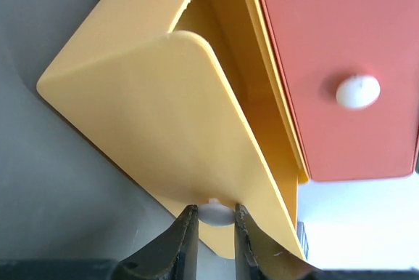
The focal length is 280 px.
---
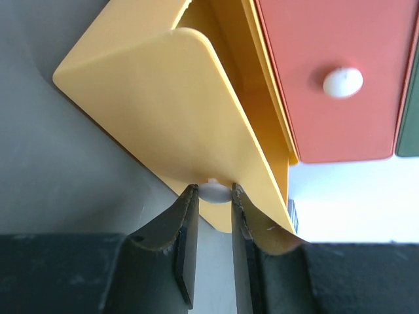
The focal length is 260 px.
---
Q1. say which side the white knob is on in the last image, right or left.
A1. Right.

